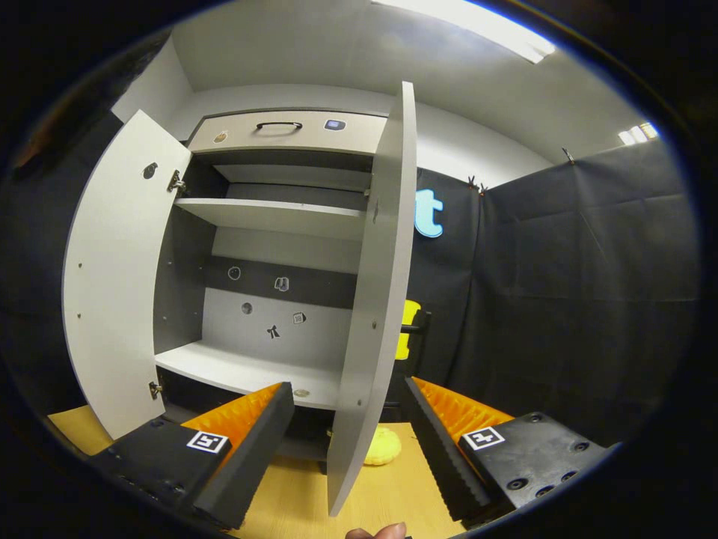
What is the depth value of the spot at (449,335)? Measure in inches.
43.2 in

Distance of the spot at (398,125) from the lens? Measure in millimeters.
233 mm

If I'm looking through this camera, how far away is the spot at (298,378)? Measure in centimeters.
56.2 cm

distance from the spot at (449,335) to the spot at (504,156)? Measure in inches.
75.4 in

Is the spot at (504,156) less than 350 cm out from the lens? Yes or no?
yes

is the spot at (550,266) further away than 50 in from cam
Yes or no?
no

